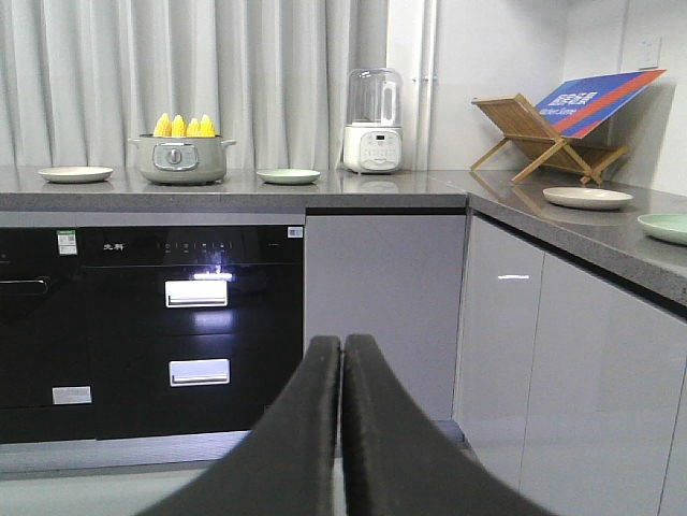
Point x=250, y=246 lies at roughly 148 centimetres from the camera.
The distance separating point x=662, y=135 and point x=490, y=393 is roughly 91 centimetres.
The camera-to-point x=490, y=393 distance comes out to 141 centimetres.
